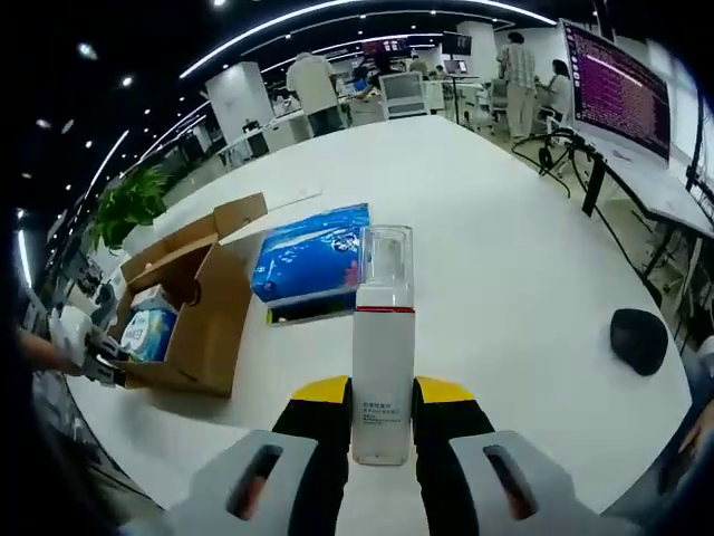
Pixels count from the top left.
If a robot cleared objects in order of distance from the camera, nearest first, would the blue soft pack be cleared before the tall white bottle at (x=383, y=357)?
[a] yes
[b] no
b
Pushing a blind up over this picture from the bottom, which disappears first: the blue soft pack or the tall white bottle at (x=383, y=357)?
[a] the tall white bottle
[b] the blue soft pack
a
